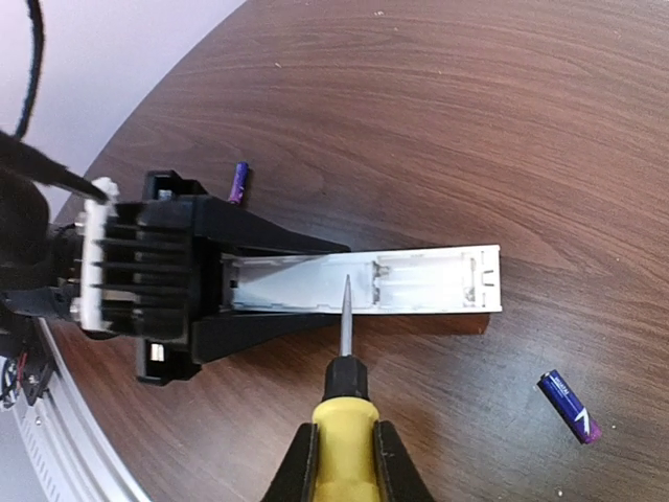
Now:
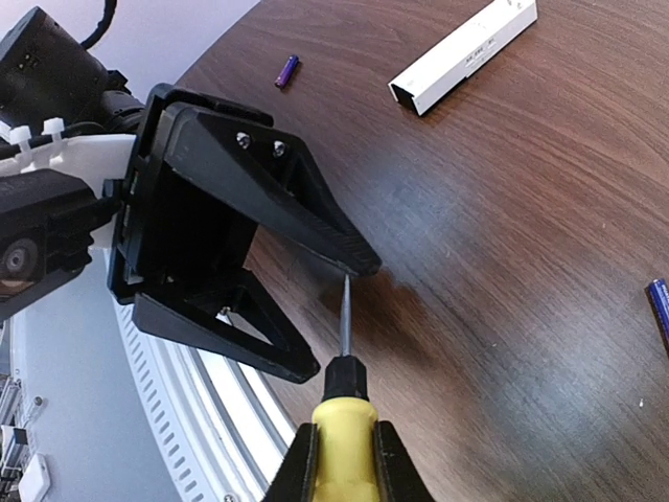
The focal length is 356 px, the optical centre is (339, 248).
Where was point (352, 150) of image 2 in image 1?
hidden
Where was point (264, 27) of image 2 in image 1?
[125, 157]
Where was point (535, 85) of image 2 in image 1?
[385, 187]
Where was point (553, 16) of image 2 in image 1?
[399, 97]
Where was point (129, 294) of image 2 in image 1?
moved
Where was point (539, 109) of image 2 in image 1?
[392, 215]
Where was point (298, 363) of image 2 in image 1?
moved
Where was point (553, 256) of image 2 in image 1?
[430, 380]
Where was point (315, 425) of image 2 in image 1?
on the gripper
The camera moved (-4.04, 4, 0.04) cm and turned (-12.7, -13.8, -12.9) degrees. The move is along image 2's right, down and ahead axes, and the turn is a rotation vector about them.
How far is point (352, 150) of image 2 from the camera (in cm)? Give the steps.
In image 1: hidden, so can't triangulate
Depth ≈ 26.1 cm
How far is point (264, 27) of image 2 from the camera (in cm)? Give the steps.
In image 1: (125, 157)
Lens distortion: too large to triangulate
Depth ≈ 42.2 cm
